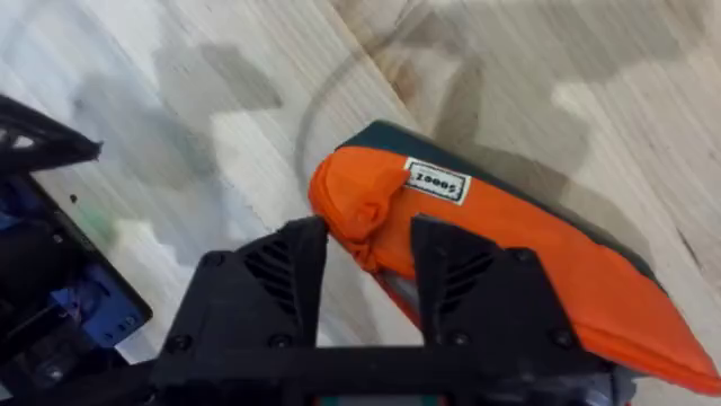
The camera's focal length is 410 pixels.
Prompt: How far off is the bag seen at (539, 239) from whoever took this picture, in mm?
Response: 217 mm

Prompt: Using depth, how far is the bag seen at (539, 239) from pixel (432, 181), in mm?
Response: 64 mm

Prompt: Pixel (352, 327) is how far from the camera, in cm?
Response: 32.6 cm

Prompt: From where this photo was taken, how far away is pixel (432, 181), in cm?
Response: 23.1 cm

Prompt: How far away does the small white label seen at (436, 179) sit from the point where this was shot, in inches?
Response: 9.1 in

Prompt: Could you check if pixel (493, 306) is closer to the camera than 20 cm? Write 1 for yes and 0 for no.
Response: 1

